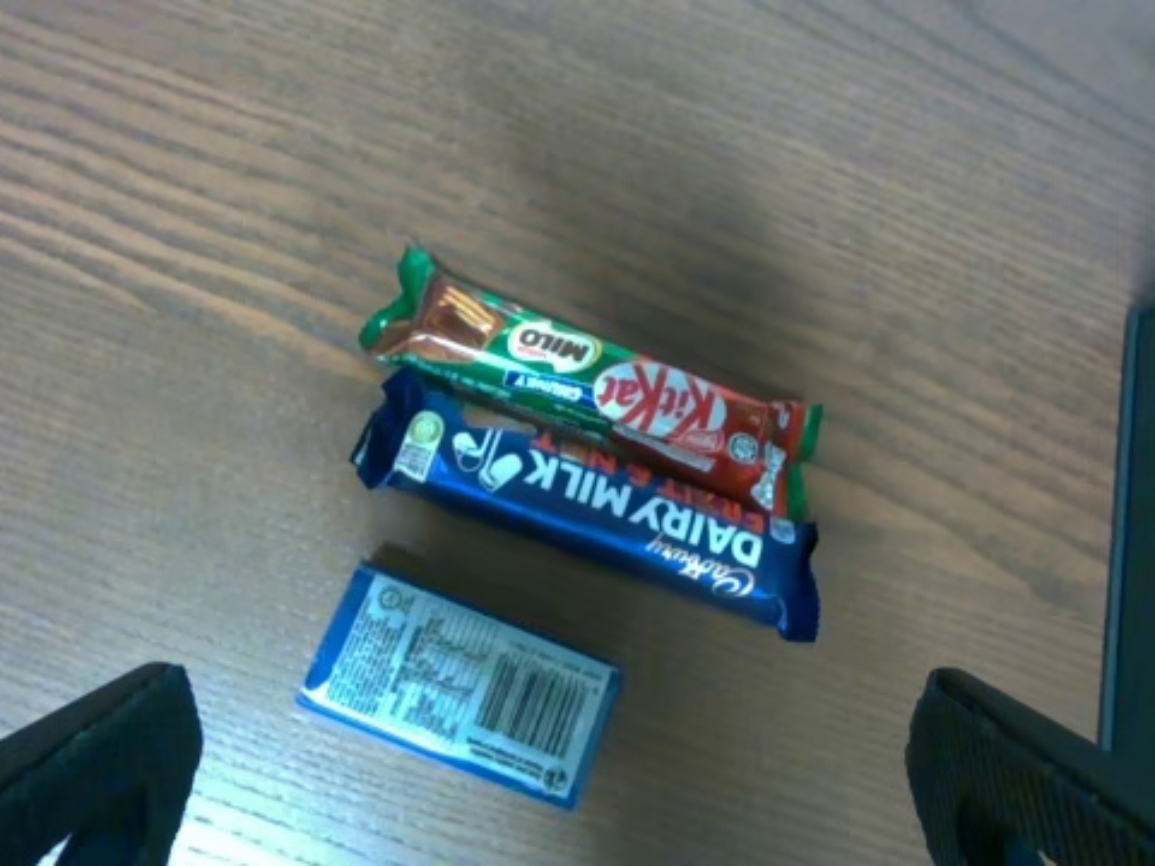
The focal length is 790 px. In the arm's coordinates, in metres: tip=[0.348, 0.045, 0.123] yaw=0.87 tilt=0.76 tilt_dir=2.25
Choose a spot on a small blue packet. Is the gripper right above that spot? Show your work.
Small blue packet: pixel (431, 674)
Where the gripper would land: (466, 684)
Error right in the picture: about -0.008 m
Error up in the picture: about 0.002 m
Picture right, in the arm's axes = (cos(yaw), sin(yaw)) = (cos(0.87), sin(0.87)) = (0.645, 0.764)
Picture up, in the arm's axes = (-sin(yaw), cos(yaw)) = (-0.764, 0.645)
Move = error right * picture right + error up * picture up = -0.008 * (0.645, 0.764) + 0.002 * (-0.764, 0.645) = (-0.007, -0.005) m
New position = tip + move = (0.348, 0.045) + (-0.007, -0.005) = (0.341, 0.040) m
Length of the move = sqrt((-0.007)^2 + (-0.005)^2) = 0.009 m
Lined up (within 0.02 m)? 0.009 < 0.02, so yes
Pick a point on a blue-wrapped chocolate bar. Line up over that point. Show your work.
Blue-wrapped chocolate bar: pixel (554, 489)
Where the gripper would land: (466, 684)
Error right in the picture: about 0.024 m
Error up in the picture: about 0.053 m
Picture right, in the arm's axes = (cos(yaw), sin(yaw)) = (cos(0.87), sin(0.87)) = (0.645, 0.764)
Picture up, in the arm's axes = (-sin(yaw), cos(yaw)) = (-0.764, 0.645)
Move = error right * picture right + error up * picture up = 0.024 * (0.645, 0.764) + 0.053 * (-0.764, 0.645) = (-0.025, 0.053) m
New position = tip + move = (0.348, 0.045) + (-0.025, 0.053) = (0.323, 0.098) m
Length of the move = sqrt((-0.025)^2 + 0.053^2) = 0.059 m
Lined up already (within 0.02 m)? 0.059 >= 0.02, so no
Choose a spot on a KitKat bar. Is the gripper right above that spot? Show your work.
KitKat bar: pixel (725, 441)
Where the gripper would land: (466, 684)
Error right in the picture: about 0.074 m
Error up in the picture: about 0.069 m
Picture right, in the arm's axes = (cos(yaw), sin(yaw)) = (cos(0.87), sin(0.87)) = (0.645, 0.764)
Picture up, in the arm's axes = (-sin(yaw), cos(yaw)) = (-0.764, 0.645)
Move = error right * picture right + error up * picture up = 0.074 * (0.645, 0.764) + 0.069 * (-0.764, 0.645) = (-0.005, 0.101) m
New position = tip + move = (0.348, 0.045) + (-0.005, 0.101) = (0.343, 0.146) m
Length of the move = sqrt((-0.005)^2 + 0.101^2) = 0.101 m
Lined up (within 0.02 m)? 0.101 >= 0.02, so no
